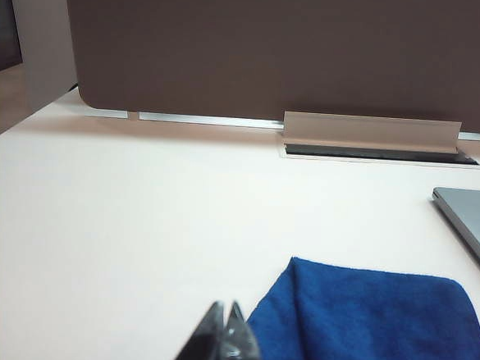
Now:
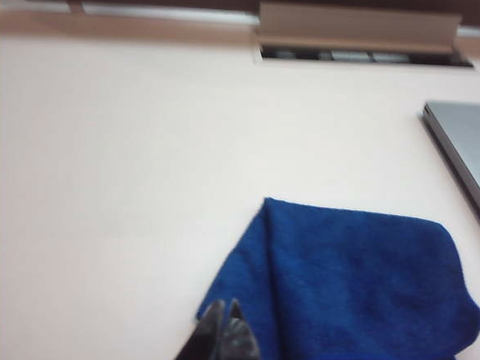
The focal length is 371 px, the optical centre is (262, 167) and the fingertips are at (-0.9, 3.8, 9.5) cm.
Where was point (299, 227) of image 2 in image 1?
[324, 281]
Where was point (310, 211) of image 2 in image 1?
[333, 269]
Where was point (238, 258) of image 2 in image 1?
[268, 304]
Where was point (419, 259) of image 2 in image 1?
[436, 308]
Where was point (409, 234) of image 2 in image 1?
[425, 288]
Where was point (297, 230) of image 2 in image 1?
[321, 283]
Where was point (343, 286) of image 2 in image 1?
[366, 332]
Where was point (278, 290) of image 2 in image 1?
[305, 330]
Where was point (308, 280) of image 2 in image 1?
[332, 323]
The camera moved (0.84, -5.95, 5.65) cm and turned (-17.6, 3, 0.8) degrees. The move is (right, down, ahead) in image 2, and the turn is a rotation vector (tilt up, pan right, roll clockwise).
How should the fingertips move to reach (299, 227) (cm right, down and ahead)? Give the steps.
Same point in image 1: (324, 281)
Lens distortion: small
Corrected for the turn = (324, 281) rotated by (17.6, -3, -0.8) degrees = (303, 163)
Disparity in y = 163 - 227 = -64 px
Pixels from centre = 163 - 167 = -4 px
Depth = (focal length × move down - pixels from centre × move ahead) / disparity = (371 × (-5.95) - (-4) × 5.65) / (-64) = (-2207.45 - (-22.6)) / (-64) = -2184.85 / (-64) = 34.1 cm
Right of the camera = (x - centre x) × depth / focal length = (299 - 262) × 34.1 / 371 = 3.4 cm
Down from the camera = (y - centre y) × depth / focal length = (227 - 167) × 34.1 / 371 = 5.5 cm
Offset = (right, down, depth) - fingertips = (3.4, 5.5, 34.1) - (-0.9, 3.8, 9.5) = (4.3, 1.7, 24.6) cm
Between the fingers? no
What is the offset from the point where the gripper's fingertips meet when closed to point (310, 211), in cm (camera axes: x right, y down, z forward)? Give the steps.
Same point in image 1: (333, 269)
Lens distortion: small
Corrected for the turn = (333, 269) rotated by (17.6, -3, -0.8) degrees = (311, 151)
Disparity in y = 151 - 211 = -60 px
Pixels from centre = 151 - 167 = -16 px
Depth = (focal length × move down - pixels from centre × move ahead) / disparity = (371 × (-5.95) - (-16) × 5.65) / (-60) = (-2207.45 - (-90.4)) / (-60) = -2117.05 / (-60) = 35.3 cm
Right of the camera = (x - centre x) × depth / focal length = (310 - 262) × 35.3 / 371 = 4.6 cm
Down from the camera = (y - centre y) × depth / focal length = (211 - 167) × 35.3 / 371 = 4.2 cm
Offset = (right, down, depth) - fingertips = (4.6, 4.2, 35.3) - (-0.9, 3.8, 9.5) = (5.5, 0.4, 25.8) cm
Between the fingers? no
